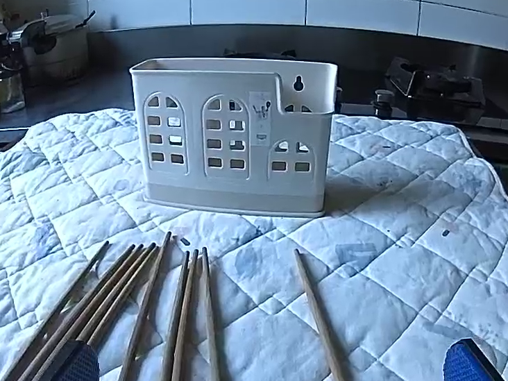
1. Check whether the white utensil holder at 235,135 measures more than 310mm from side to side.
No
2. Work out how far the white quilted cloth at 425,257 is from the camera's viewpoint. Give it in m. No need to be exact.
0.37m
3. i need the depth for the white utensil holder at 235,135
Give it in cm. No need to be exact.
39cm
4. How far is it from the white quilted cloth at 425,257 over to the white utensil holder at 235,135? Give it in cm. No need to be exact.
21cm
